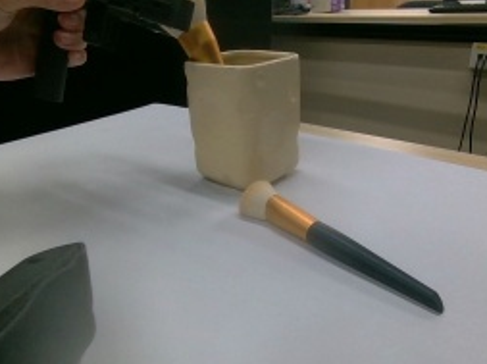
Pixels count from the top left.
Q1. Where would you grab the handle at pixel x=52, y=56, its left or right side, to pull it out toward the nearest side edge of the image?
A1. left

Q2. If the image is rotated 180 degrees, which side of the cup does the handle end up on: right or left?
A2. right

